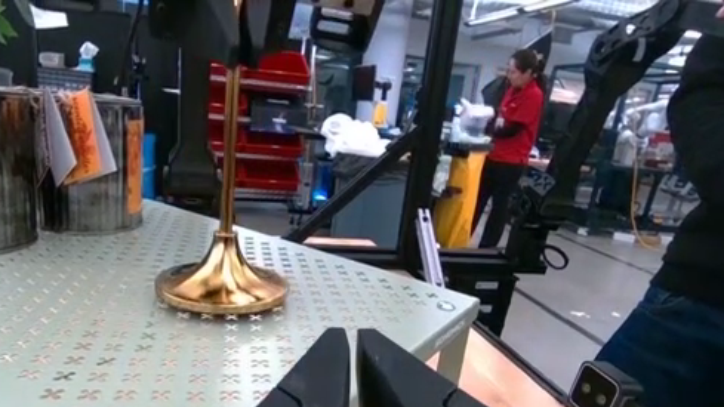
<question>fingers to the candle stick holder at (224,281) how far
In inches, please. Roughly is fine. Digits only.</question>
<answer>6</answer>
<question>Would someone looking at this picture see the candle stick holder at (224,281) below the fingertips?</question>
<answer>no</answer>
